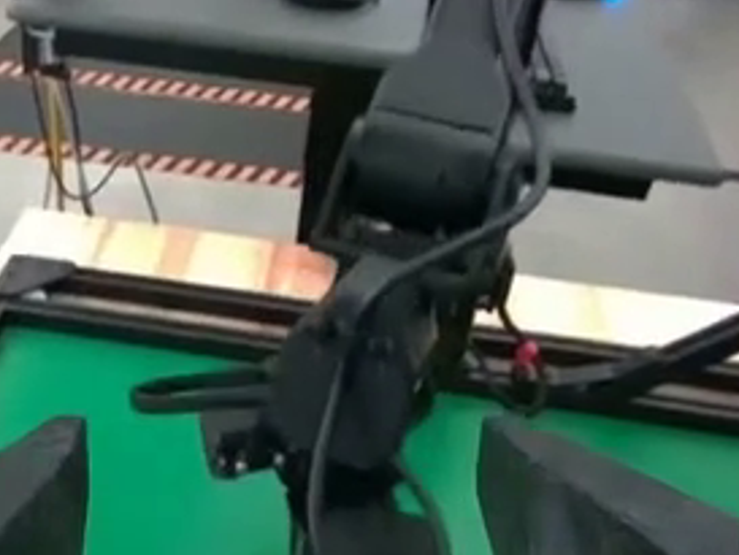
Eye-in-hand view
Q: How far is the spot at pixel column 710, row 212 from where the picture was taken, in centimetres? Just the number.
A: 276.8
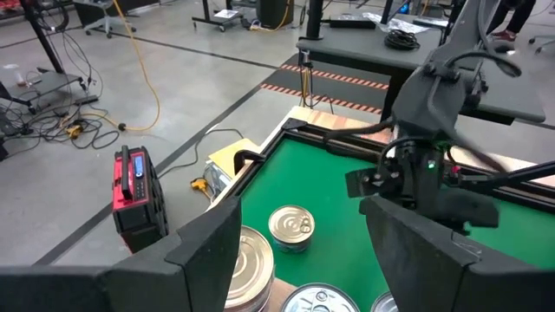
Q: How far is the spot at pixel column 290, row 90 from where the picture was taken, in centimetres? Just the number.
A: 274.9
